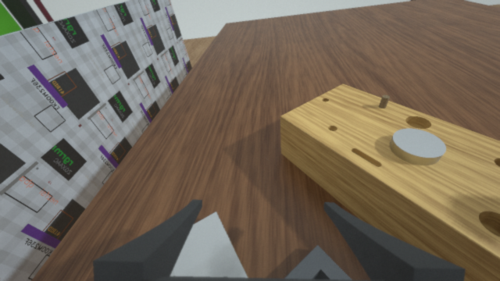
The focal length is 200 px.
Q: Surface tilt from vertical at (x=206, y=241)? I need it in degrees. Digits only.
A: 90
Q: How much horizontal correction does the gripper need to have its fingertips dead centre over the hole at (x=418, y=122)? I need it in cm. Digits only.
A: 17.5
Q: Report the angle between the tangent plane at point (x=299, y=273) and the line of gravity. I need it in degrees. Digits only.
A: 90
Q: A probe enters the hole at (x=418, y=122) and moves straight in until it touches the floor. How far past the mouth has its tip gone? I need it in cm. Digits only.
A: 0.9
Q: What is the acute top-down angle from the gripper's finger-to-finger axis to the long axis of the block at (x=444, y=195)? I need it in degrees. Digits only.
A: 56
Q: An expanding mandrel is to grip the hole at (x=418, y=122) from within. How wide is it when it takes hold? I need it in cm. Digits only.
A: 2.1
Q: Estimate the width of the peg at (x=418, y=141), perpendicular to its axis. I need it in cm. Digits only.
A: 3.6
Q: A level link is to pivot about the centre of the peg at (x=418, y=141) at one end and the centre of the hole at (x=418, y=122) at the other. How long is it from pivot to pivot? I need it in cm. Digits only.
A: 4.3
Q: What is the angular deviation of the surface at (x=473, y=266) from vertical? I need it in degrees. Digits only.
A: 0
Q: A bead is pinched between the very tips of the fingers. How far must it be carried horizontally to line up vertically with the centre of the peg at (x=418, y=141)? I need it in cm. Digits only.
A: 13.8
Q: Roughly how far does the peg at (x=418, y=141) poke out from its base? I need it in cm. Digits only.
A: 0.9
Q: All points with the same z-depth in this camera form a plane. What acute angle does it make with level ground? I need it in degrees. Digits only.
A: 49
